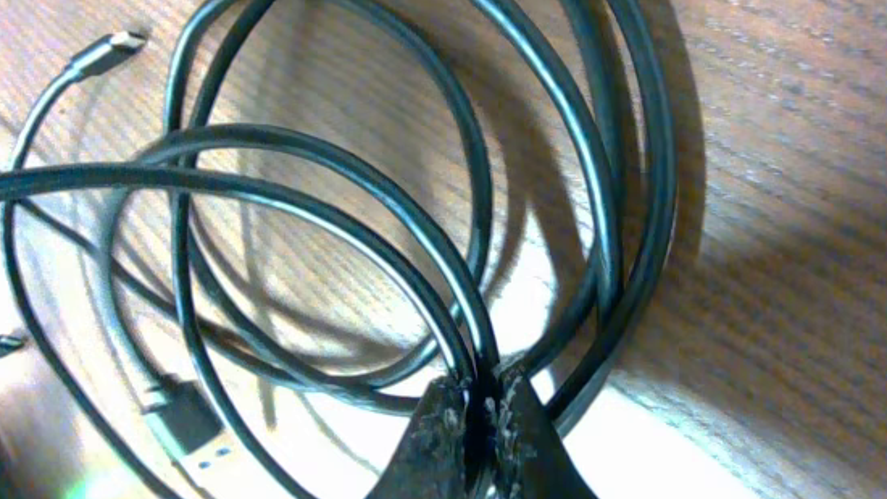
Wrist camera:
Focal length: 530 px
- how far is the plug seen at (115, 47) off the gripper centerline, left or right? (Unit: cm) A rough figure will do.
= left: 12
- Gripper-frame vertical error to the plug seen at (115, 47)? (Unit: cm) A rough figure will do.
= up: 6
- how far forward must the claw go to be level with the plug seen at (115, 47)
(Unit: cm) A rough figure will do. Digits only.
= 12
